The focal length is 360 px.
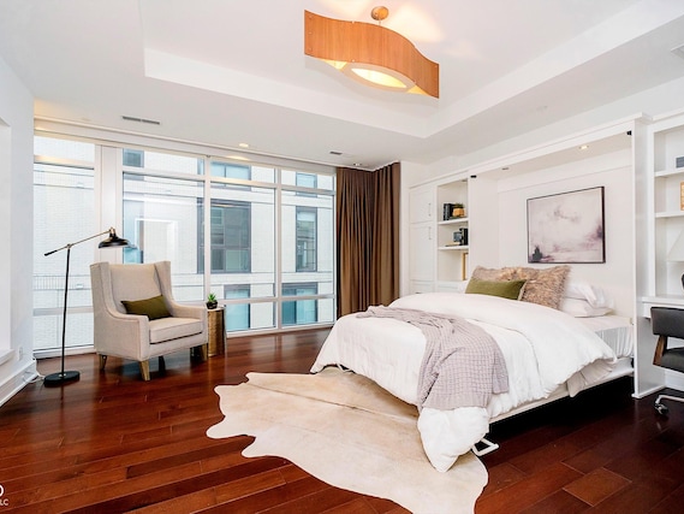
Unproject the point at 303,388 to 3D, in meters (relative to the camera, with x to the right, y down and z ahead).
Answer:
(-0.30, 1.04, 2.83)

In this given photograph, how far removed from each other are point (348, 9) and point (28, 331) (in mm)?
3691

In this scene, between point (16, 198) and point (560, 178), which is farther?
point (560, 178)

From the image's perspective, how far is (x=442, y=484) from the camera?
163cm

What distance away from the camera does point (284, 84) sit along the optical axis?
3427mm

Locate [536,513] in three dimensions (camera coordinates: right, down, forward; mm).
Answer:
(802, 1053, 1460)

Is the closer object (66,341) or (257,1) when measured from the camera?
(257,1)

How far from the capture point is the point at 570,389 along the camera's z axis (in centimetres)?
235

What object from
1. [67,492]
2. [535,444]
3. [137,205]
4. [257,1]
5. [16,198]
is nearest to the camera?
[67,492]

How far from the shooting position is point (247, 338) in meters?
4.77

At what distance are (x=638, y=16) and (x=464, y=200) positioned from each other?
2.77 meters

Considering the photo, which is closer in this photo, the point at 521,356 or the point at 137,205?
the point at 521,356

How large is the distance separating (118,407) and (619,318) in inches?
158

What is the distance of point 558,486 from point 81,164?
5.06 m

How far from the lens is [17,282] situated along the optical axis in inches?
114

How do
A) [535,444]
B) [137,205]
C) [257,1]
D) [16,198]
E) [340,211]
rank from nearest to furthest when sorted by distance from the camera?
[535,444]
[257,1]
[16,198]
[137,205]
[340,211]

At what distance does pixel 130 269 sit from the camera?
3.70 m

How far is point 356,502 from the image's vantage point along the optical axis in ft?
5.03

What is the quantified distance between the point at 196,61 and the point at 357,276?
3.47 metres

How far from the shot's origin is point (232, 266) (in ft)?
16.3

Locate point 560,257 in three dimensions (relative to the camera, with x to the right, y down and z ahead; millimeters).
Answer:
(2296, -1, 3719)

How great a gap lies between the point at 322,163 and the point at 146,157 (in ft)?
7.73

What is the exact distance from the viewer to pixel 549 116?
3.59m
